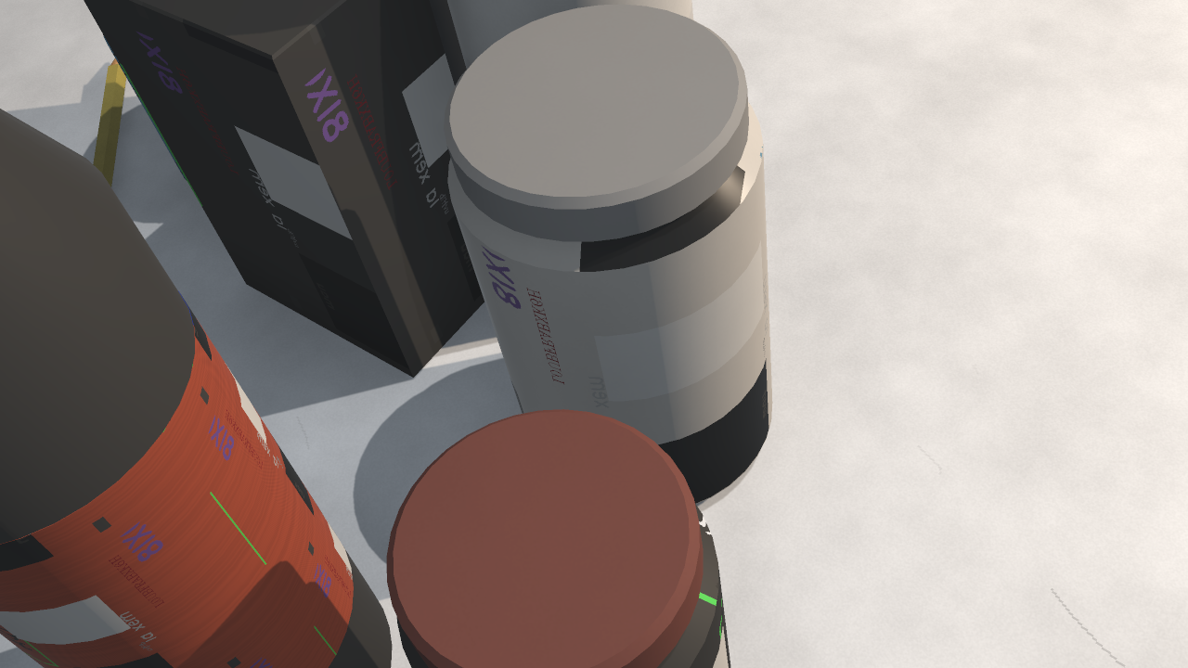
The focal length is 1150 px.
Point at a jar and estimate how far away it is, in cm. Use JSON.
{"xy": [622, 227], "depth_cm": 27.0}
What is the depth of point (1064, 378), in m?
0.384
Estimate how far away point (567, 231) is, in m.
0.272
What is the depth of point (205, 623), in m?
0.264
